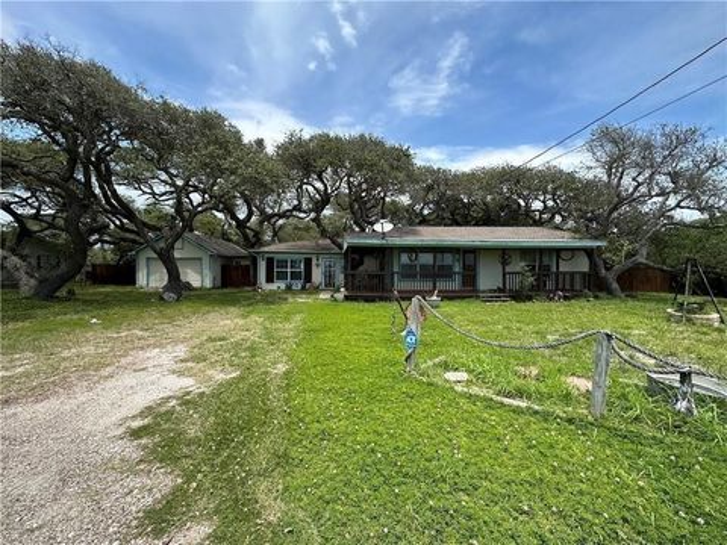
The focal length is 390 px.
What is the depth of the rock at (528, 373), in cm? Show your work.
Opposite edges: (516, 372), (539, 372)
Actual span ~ 32.5 cm
Apparent span = 539 - 516 = 23 px
Depth = focal length * actual span / apparent span = 390 * 32.5 / 23 = 551.1 cm
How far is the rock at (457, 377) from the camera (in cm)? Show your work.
Opposite edges: (443, 377), (469, 377)
Actual span ~ 35.1 cm
Apparent span = 469 - 443 = 26 px
Depth = focal length * actual span / apparent span = 390 * 35.1 / 26 = 526.5 cm
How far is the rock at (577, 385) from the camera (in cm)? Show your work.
Opposite edges: (565, 381), (592, 386)
Actual span ~ 34.2 cm
Apparent span = sqrt((592 - 565)**2 + (386 - 381)**2) = 27 px
Depth = focal length * actual span / apparent span = 390 * 34.2 / 27 = 494.0 cm
